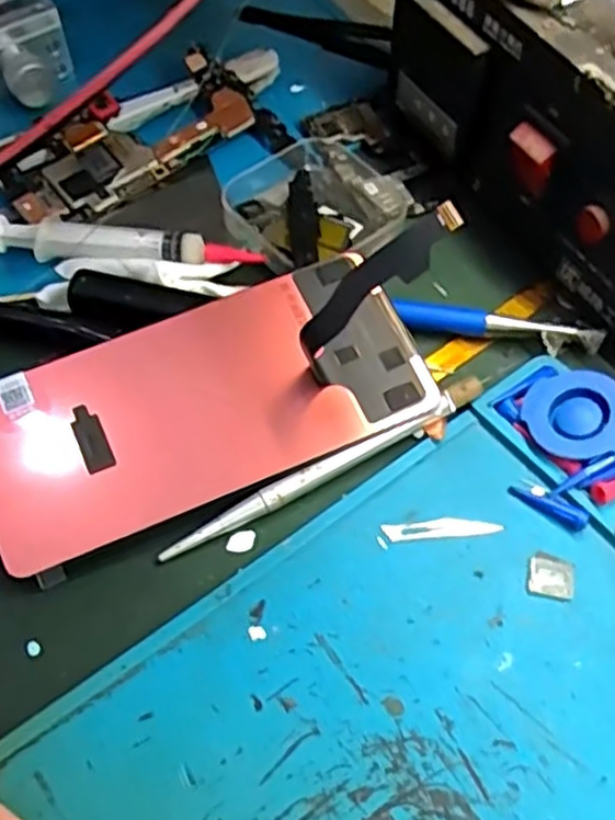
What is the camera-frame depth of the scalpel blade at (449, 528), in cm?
26.5
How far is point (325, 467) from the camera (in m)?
0.27
